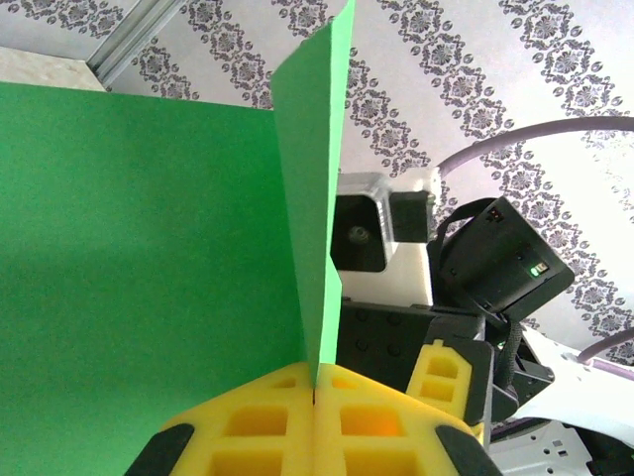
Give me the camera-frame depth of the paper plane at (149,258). 12.6 centimeters
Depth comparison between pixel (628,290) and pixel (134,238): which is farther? pixel (628,290)
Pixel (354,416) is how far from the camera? 7.2 centimeters
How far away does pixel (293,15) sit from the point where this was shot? 63.5 centimeters
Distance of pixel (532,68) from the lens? 57.7 centimeters
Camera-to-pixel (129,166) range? 12.6 centimeters
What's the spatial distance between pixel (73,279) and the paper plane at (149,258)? 2.5 centimeters
